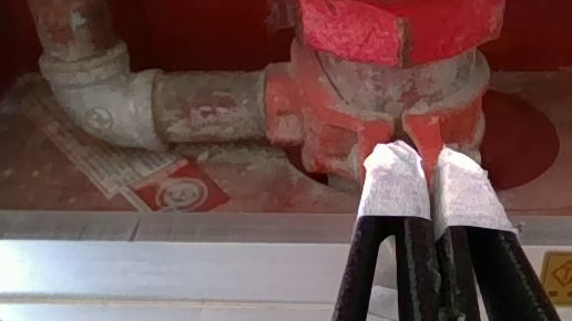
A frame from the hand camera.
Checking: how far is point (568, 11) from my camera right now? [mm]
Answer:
399 mm.
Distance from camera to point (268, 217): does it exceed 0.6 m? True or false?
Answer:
False.
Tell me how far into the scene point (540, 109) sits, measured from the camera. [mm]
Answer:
397 mm.
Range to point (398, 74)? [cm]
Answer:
31.1 cm.
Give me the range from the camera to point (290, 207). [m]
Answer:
0.352 m.
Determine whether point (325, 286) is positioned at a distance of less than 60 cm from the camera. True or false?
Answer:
True.
